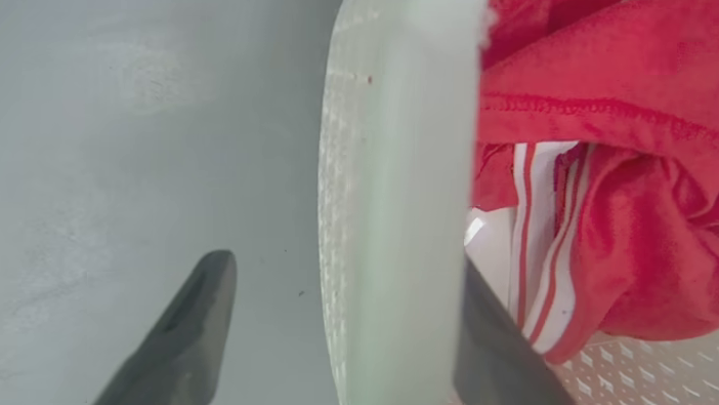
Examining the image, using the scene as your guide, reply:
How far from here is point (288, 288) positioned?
213mm

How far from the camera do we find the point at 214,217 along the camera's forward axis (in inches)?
7.76

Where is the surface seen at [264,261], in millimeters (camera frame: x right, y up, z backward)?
(-39, -25, -207)

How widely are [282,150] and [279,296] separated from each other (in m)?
0.063

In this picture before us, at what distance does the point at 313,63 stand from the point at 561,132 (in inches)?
3.65

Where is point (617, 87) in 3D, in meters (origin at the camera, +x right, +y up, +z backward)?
(0.085, 0.038, -0.168)

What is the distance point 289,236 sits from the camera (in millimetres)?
206

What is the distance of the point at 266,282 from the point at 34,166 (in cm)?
9.7

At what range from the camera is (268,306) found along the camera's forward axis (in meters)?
0.213

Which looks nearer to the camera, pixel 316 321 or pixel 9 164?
pixel 9 164

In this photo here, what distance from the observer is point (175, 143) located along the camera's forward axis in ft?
0.617

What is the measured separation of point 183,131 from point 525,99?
0.123 meters

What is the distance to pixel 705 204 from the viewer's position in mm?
190

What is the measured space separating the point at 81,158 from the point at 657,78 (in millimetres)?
201

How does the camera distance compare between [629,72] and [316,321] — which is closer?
[629,72]

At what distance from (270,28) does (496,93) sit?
8.3cm

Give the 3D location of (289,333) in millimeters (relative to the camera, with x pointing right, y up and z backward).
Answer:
(-31, -58, -220)

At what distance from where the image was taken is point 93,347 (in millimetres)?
202

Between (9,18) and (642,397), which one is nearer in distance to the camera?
(9,18)

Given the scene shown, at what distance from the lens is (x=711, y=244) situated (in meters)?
0.201

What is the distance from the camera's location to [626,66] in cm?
16.6
